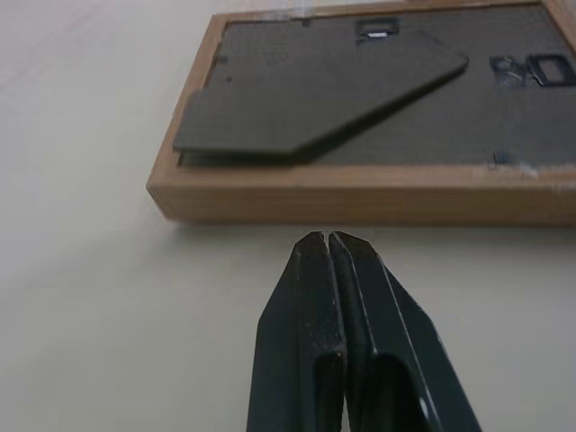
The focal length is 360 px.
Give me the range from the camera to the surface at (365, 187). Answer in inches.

5 inches

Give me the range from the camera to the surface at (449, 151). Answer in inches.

5 inches

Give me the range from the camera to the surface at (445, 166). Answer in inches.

5 inches

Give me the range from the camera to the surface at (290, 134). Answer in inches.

5 inches

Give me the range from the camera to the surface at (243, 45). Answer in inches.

7 inches

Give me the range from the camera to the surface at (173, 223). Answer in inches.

5 inches

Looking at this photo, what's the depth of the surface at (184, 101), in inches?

6 inches

